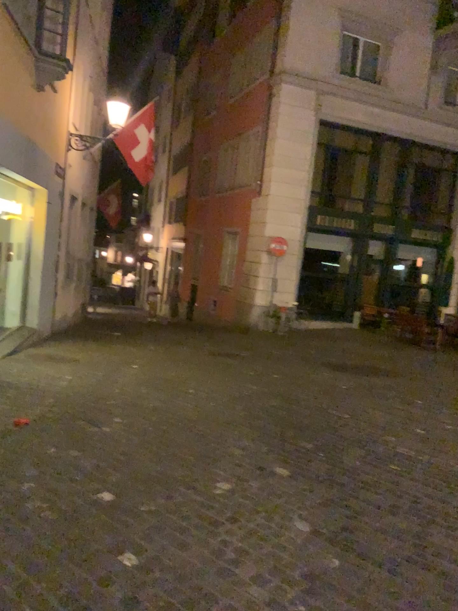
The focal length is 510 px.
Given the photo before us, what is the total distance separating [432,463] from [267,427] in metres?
1.46

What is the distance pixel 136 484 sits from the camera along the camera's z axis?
3330 mm

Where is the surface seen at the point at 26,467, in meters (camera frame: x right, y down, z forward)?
(-1.36, 1.14, 3.43)

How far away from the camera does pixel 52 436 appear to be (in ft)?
13.2

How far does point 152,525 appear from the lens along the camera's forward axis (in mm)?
2850

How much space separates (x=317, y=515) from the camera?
316 cm

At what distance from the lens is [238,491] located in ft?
11.1

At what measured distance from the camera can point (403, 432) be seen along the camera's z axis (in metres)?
4.96

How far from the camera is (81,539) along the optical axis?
8.66ft

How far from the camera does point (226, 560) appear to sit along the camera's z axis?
2.58 m

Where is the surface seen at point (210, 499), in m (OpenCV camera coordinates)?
(-0.12, 1.27, 3.25)

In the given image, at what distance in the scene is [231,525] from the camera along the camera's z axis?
9.64 feet

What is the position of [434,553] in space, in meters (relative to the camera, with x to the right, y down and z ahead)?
(1.16, 1.44, 2.87)

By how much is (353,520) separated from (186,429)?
1.83m
